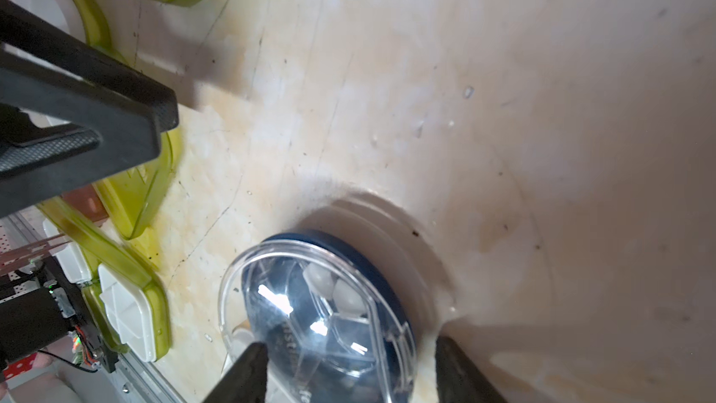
The sideways correction needed to align the end effector with the round navy pillbox located at (317,306) is twelve millimetres to the left.
The TCP, moving up or down in the tool frame to center on the round navy pillbox located at (317,306), needs to go seven millimetres up.
